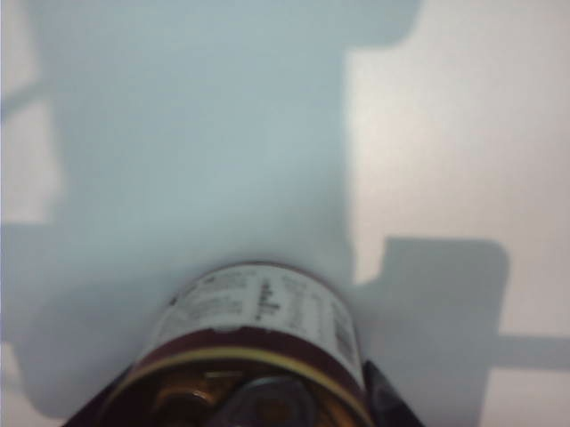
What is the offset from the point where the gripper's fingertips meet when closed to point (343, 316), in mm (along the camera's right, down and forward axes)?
(21, -13, 2)

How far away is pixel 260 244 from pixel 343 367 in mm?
34

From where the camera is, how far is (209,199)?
9.5 centimetres

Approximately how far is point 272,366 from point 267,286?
2.3 centimetres

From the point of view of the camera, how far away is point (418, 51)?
82 millimetres

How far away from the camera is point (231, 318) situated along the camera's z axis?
0.083 metres

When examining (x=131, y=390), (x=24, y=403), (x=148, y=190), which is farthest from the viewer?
(x=24, y=403)

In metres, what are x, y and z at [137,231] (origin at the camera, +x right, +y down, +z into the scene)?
(-0.038, 0.004, 0.100)

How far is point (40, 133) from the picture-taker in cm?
9.3

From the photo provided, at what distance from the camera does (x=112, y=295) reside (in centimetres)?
10.6

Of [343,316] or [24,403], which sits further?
[24,403]

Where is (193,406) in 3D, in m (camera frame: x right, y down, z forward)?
(-0.018, 0.035, 0.073)

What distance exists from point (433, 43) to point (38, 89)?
8.5cm

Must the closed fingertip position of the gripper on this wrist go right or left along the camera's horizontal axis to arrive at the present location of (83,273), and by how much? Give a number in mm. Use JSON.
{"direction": "left", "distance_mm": 45}

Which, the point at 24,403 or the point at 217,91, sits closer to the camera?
the point at 217,91

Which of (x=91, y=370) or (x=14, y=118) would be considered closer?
(x=14, y=118)

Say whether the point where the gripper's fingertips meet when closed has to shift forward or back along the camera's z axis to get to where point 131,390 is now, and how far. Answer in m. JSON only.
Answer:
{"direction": "back", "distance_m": 0.020}

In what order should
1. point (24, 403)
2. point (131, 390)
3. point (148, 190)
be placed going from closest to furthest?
1. point (131, 390)
2. point (148, 190)
3. point (24, 403)

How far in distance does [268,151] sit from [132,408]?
5.8 centimetres

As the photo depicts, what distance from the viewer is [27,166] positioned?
0.314 feet

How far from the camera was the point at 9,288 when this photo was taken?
0.353 ft

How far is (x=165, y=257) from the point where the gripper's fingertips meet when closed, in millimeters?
36

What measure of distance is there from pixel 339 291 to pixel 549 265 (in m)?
0.050

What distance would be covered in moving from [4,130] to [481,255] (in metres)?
0.115

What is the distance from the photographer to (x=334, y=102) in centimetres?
8.6

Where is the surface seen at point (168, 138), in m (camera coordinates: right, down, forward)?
(-0.028, -0.017, 0.091)

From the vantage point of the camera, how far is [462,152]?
8.8cm
